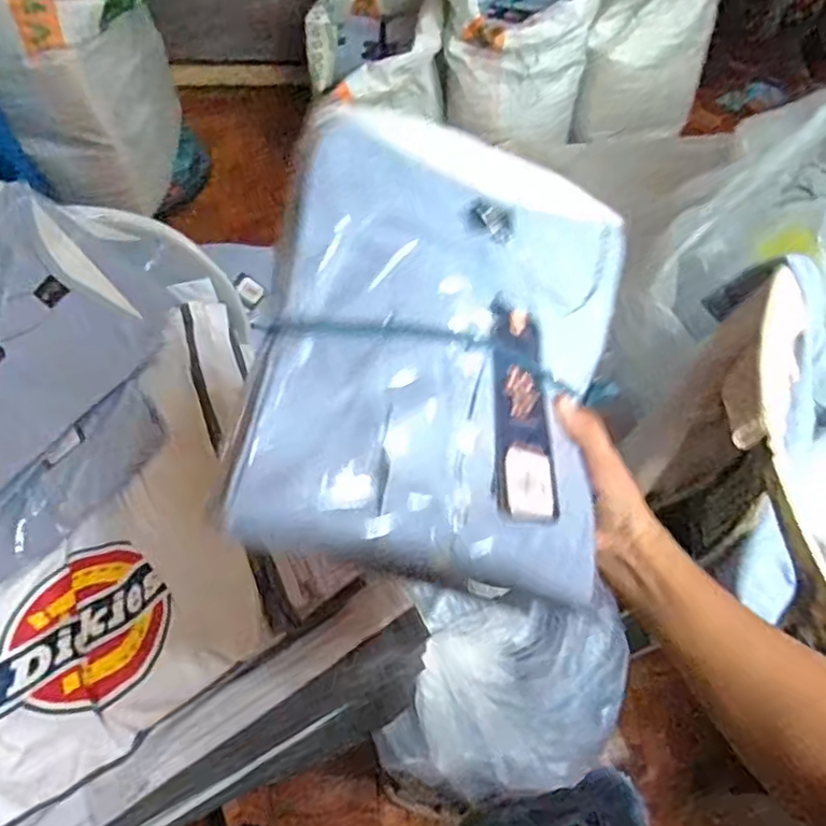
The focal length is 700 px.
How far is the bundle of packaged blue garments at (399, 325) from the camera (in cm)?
39.4
